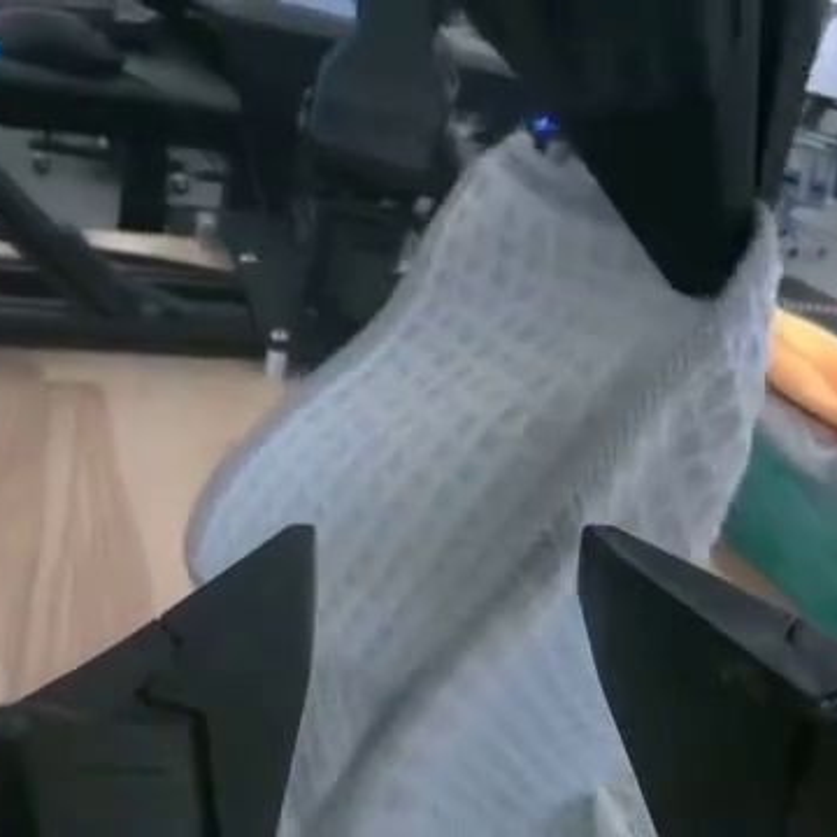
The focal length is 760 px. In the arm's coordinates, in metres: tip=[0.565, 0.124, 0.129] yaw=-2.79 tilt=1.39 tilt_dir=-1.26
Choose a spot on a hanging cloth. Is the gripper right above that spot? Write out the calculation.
Hanging cloth: at (526, 442)
Spot straight below the gripper: below the picture
Error right in the picture: about 0.015 m
Error up in the picture: about 0.026 m
Picture right, in the arm's axes = (cos(yaw), sin(yaw)) = (cos(-2.79), sin(-2.79)) = (-0.939, -0.344)
Picture up, in the arm's axes = (-sin(yaw), cos(yaw)) = (0.344, -0.939)
Move = error right * picture right + error up * picture up = 0.015 * (-0.939, -0.344) + 0.026 * (0.344, -0.939) = (-0.005, -0.030) m
Target = tip + move = (0.565, 0.124) + (-0.005, -0.030) = (0.560, 0.094) m
Length of the move = sqrt((-0.005)^2 + (-0.030)^2) = 0.030 m
Lined up (within 0.02 m)? 0.030 >= 0.02, so no
